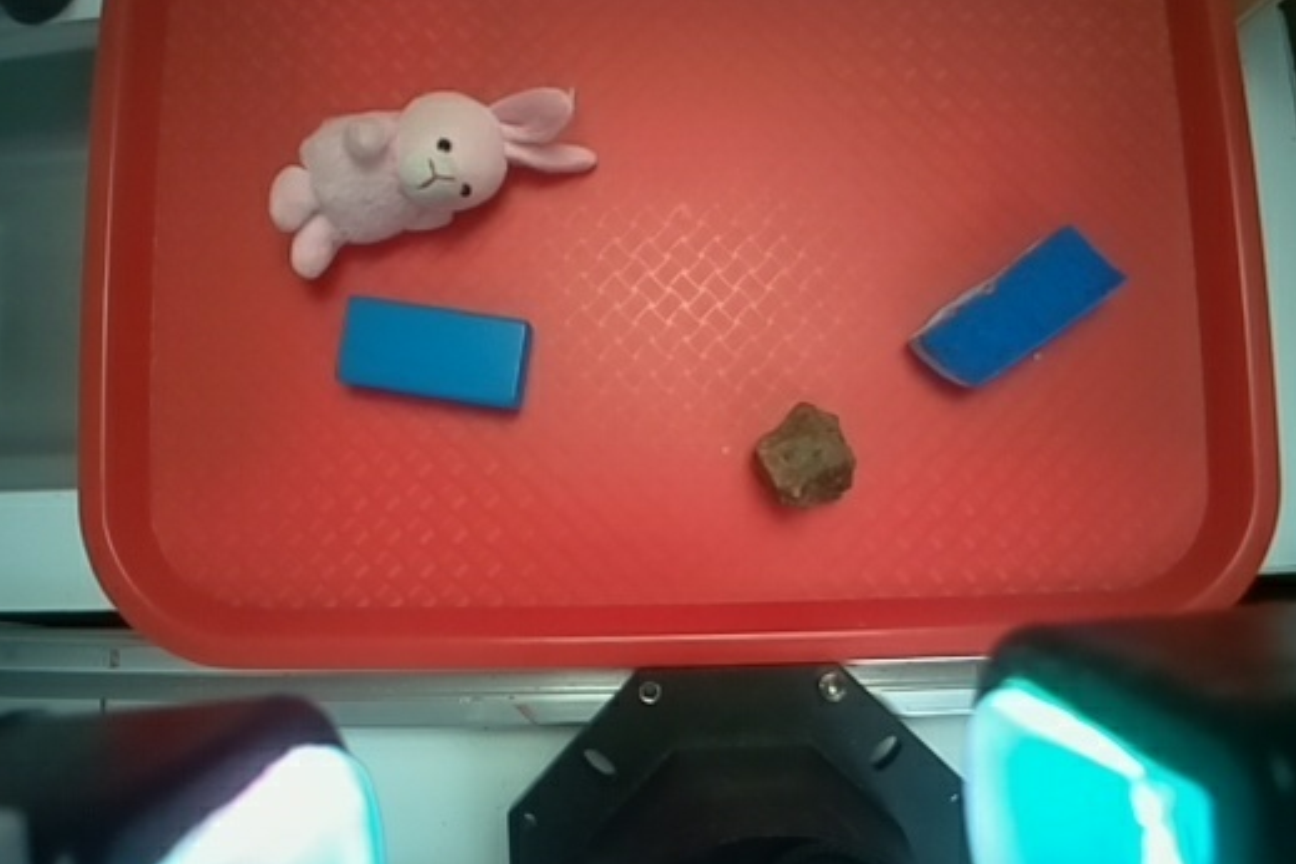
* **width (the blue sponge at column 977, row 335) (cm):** 2.7
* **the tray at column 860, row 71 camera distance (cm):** 29.3
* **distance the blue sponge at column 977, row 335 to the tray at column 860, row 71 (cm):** 10.6
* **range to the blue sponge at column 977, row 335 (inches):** 10.9
